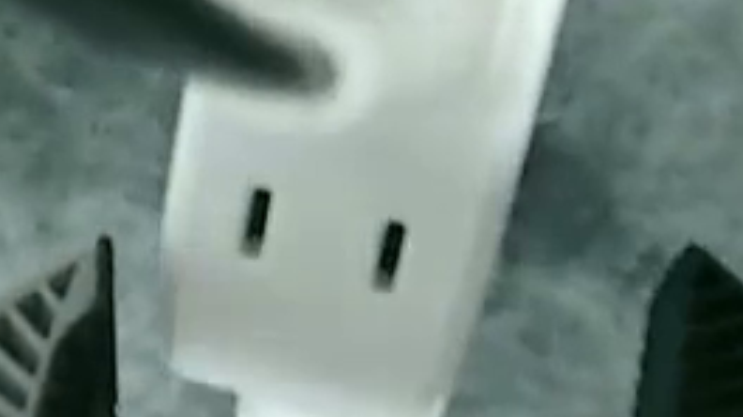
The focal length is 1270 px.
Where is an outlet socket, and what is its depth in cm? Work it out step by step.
Position in the image: (367, 139)
Edges: (177, 125), (514, 193)
Size in the image = √((514 - 177)² + (193 - 125)²) = 344 px
Physical size ≈ 2.9 cm
Depth = focal length × physical size / size in the image = 1270 × 2.9 / 344 = 10.7 cm
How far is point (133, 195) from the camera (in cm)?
12.7
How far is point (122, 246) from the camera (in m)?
0.129
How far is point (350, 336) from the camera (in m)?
0.112
